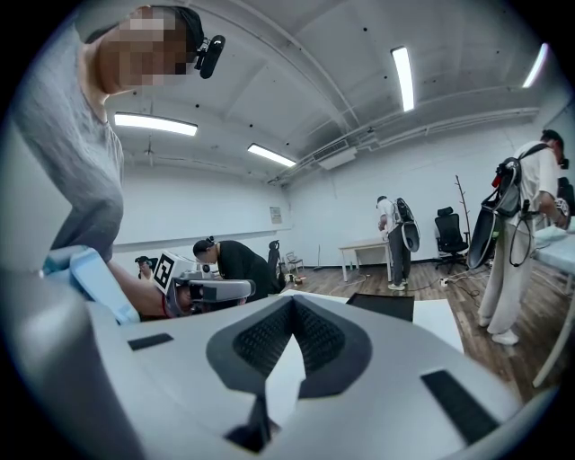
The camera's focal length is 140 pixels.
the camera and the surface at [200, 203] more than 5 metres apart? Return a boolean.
false

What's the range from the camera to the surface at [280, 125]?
2.43 metres

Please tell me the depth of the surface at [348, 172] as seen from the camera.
3.47 metres

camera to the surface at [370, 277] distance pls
2.53 metres

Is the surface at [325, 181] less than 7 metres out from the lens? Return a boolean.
true

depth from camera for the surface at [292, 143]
3.05 metres

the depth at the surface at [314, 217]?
4.26 metres

